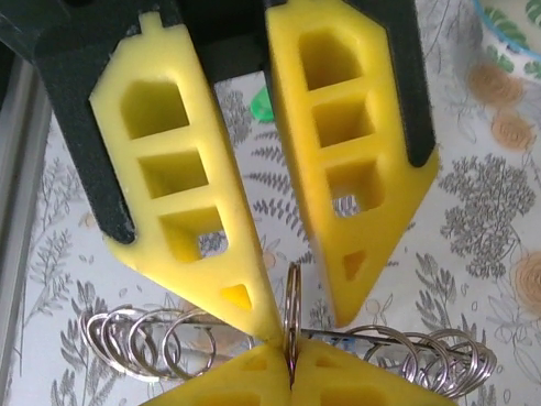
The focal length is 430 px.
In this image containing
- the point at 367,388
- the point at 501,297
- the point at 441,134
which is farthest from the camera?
the point at 441,134

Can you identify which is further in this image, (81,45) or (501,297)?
(501,297)

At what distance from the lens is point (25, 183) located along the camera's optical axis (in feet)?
0.95

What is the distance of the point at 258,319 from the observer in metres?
0.08

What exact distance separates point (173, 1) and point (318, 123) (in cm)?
3.4

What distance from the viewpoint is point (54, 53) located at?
2.91 inches

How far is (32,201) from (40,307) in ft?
0.24

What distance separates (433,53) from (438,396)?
306 mm

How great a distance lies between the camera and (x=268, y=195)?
0.28m

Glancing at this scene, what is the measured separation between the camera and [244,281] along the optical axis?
0.08 metres

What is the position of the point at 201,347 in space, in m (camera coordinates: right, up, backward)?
(-0.037, -0.079, -0.236)

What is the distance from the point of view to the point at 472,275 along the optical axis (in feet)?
0.81

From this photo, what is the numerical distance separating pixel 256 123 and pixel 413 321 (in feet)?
0.53

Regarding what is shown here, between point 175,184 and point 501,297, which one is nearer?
point 175,184

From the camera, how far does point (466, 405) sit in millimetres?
219

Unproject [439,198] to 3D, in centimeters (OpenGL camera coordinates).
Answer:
(10.7, 0.3, -26.9)

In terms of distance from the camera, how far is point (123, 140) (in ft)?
0.25

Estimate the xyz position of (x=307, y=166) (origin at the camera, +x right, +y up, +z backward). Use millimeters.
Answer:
(7, 7, -79)

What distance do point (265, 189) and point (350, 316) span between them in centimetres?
19.5

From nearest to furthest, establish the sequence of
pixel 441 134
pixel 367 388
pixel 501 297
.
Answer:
pixel 367 388 < pixel 501 297 < pixel 441 134

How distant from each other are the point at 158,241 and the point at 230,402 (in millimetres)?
30

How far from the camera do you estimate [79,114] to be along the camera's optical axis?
7.6cm

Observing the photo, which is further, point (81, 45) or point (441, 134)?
point (441, 134)
